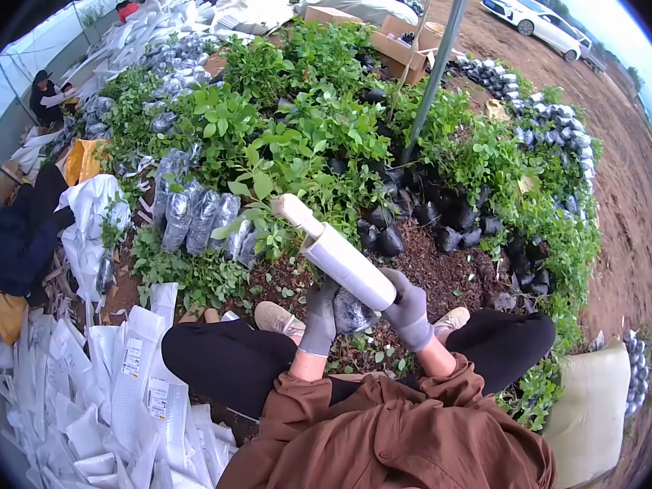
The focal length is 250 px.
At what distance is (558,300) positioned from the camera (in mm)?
695

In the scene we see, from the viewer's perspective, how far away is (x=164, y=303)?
26.32 inches

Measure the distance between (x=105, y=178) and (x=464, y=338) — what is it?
1.41 metres

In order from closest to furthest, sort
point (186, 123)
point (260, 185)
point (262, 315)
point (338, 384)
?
point (260, 185), point (338, 384), point (262, 315), point (186, 123)

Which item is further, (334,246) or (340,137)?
(340,137)

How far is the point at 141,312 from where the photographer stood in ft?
1.90

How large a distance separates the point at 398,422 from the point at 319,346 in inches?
7.50

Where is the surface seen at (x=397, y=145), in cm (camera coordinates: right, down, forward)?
(27.2, -38.1, 87.7)

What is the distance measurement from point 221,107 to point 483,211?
1.00m

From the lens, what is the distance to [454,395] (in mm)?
326

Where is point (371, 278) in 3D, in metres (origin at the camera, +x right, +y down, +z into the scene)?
(0.063, 0.047, 0.343)

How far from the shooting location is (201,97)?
48.7 cm

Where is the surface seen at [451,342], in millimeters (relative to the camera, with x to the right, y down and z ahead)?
(373, 289, 639)

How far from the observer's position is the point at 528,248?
33.85 inches

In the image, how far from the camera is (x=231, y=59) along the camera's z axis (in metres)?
0.69

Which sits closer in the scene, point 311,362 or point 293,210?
point 293,210

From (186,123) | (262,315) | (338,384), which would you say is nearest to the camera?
(338,384)

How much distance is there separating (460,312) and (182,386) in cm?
92.4

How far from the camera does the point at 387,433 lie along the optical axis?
0.22 meters

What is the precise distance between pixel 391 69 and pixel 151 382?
201.3cm

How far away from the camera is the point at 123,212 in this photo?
789 mm

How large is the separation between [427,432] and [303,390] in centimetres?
21.5

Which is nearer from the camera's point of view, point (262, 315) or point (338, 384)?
point (338, 384)
